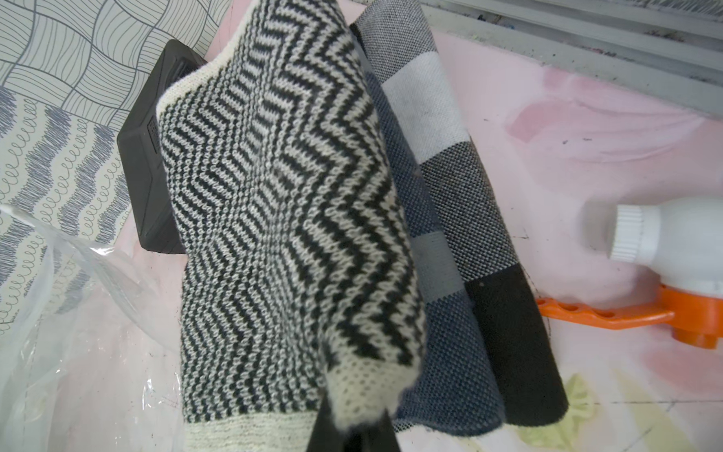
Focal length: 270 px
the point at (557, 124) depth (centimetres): 19.9
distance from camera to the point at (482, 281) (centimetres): 15.8
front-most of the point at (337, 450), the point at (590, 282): point at (337, 450)
